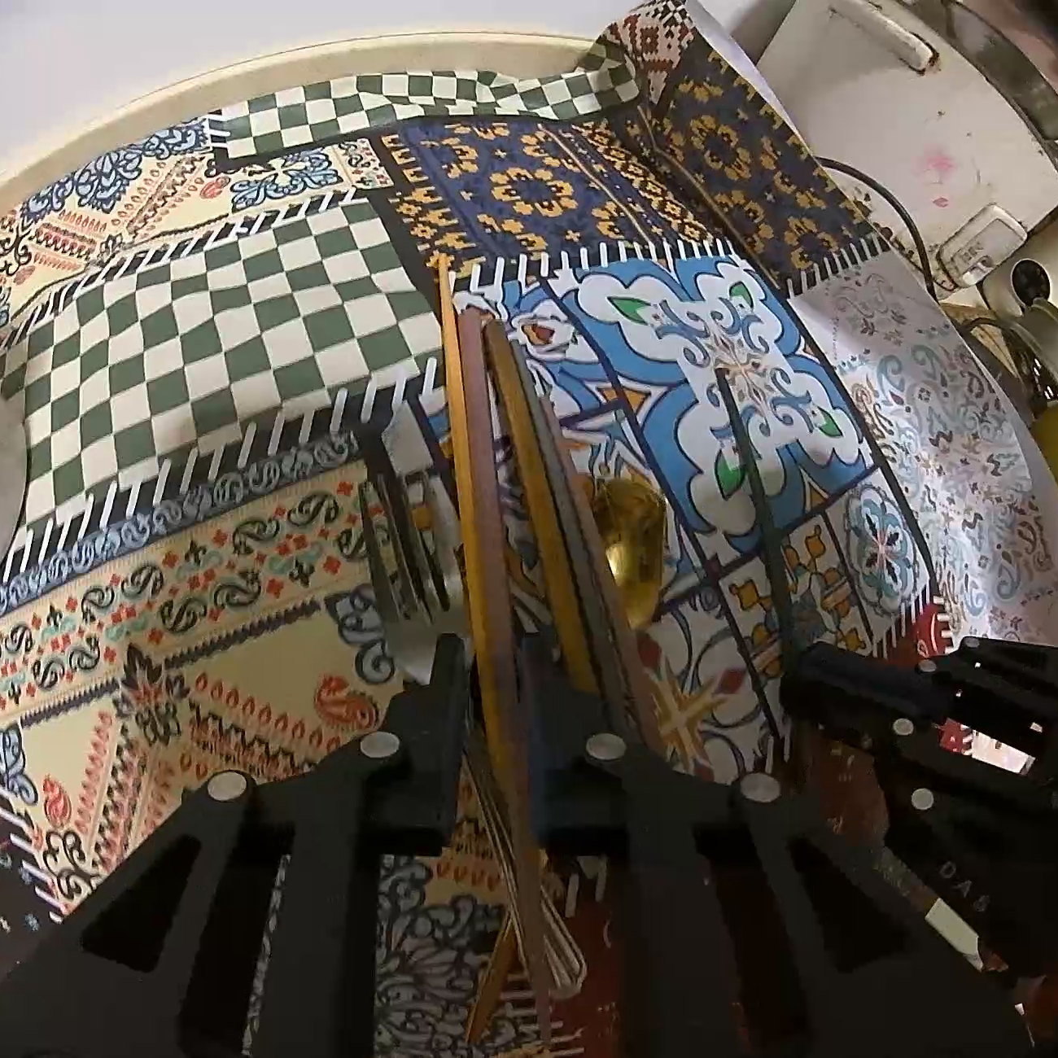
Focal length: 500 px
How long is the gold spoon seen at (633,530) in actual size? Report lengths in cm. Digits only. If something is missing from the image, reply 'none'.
4.0
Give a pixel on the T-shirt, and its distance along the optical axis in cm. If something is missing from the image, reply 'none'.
none
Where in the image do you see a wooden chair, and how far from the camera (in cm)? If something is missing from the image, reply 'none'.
none
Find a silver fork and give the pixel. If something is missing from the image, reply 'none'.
(405,554)
